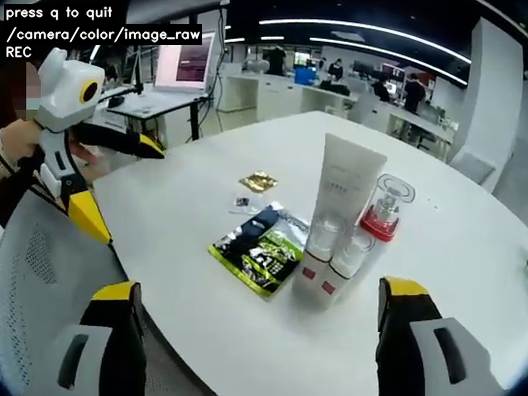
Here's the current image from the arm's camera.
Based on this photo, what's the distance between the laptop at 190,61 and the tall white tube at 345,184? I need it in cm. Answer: 71.2 centimetres
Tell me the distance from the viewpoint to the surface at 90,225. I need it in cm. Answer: 11.0 centimetres
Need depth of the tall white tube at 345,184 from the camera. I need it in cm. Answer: 18.2 centimetres
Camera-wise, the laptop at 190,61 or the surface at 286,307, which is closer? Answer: the surface at 286,307
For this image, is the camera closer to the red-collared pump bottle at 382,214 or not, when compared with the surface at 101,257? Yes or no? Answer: yes
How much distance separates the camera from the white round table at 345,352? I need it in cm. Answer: 17.5 centimetres
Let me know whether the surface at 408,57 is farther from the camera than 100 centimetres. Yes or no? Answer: yes
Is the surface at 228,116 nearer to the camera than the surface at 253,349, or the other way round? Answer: the surface at 253,349
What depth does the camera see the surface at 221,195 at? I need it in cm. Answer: 40.2 centimetres
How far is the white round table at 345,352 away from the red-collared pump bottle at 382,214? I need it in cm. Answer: 16.7 centimetres
